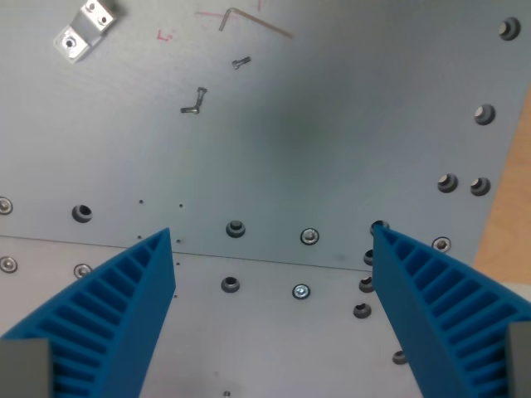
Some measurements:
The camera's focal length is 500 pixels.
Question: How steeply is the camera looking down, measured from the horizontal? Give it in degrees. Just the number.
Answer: 69

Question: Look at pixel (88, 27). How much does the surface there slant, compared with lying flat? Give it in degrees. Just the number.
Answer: 14

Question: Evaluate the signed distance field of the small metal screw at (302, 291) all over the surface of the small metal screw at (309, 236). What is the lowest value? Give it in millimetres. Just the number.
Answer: 43

